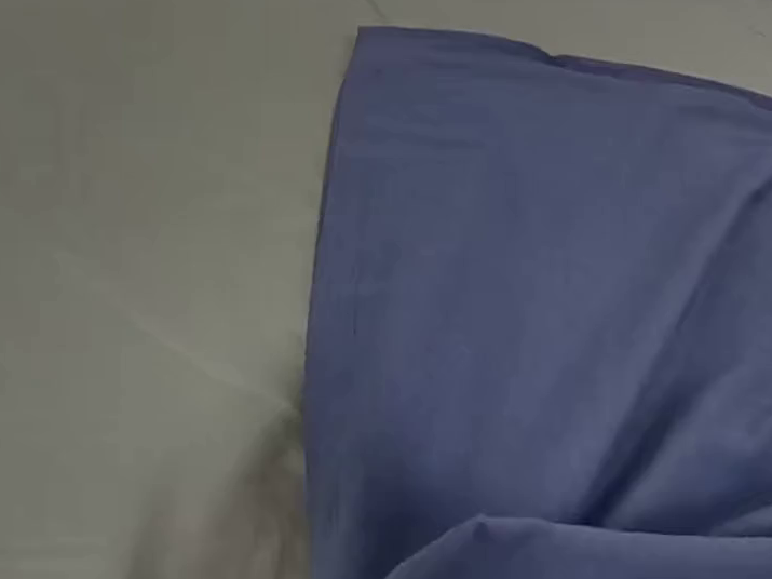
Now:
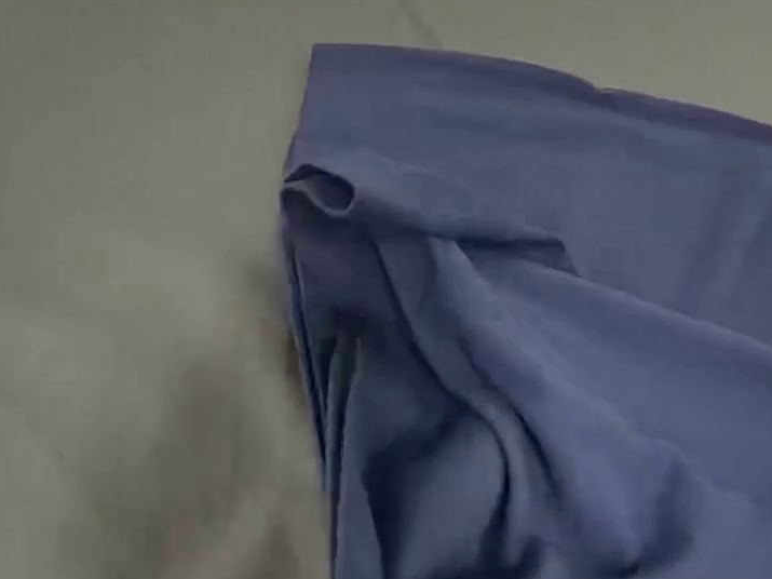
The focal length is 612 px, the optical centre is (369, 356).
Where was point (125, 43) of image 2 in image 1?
[186, 67]
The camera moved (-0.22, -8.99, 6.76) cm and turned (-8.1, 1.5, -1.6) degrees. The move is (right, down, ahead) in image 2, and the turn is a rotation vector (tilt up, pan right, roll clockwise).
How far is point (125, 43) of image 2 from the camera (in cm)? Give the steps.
Match in image 1: (186, 67)
Lens distortion: too large to triangulate
Depth ≈ 27.6 cm
